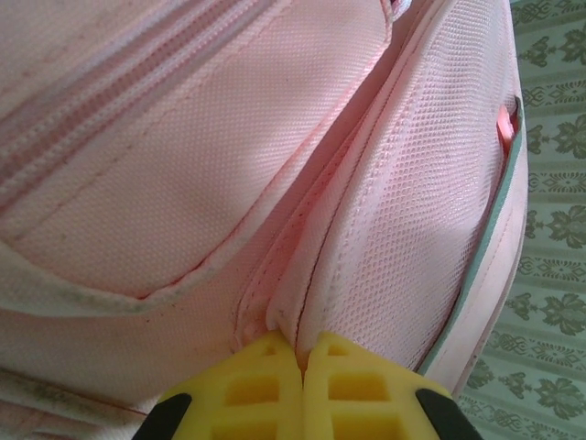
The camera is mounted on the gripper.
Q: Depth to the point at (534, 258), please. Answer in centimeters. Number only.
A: 58.7
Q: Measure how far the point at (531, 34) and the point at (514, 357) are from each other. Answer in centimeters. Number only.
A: 54.5
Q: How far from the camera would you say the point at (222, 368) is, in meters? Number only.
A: 0.073
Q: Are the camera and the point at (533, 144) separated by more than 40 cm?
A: yes
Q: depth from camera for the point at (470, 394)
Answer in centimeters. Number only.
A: 65.9
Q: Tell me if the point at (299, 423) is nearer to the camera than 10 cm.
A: yes
